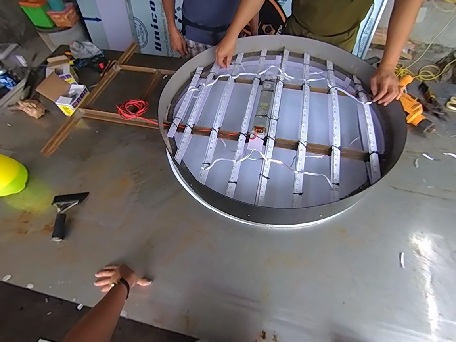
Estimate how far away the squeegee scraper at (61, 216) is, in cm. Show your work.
Opposite edges: (78, 192), (52, 240)
True size ≈ 18.9 cm
Size in the image = √((78 − 52)² + (240 − 192)²) = 55 px
Focal length ≈ 230 px
Depth = focal length × true size ÷ size in the image = 230 × 18.9 ÷ 55 = 79.0 cm
